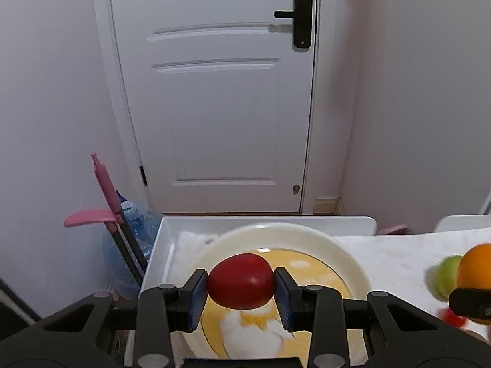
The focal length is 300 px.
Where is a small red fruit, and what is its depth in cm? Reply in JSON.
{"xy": [240, 281], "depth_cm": 13.7}
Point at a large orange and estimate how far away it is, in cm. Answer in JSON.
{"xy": [488, 269], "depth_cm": 13.8}
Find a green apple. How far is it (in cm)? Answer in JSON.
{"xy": [448, 277], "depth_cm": 27.8}
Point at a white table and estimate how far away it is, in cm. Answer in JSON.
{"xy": [398, 251], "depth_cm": 35.2}
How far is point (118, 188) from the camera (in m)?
1.230
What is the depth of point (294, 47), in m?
0.973
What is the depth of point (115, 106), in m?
1.120
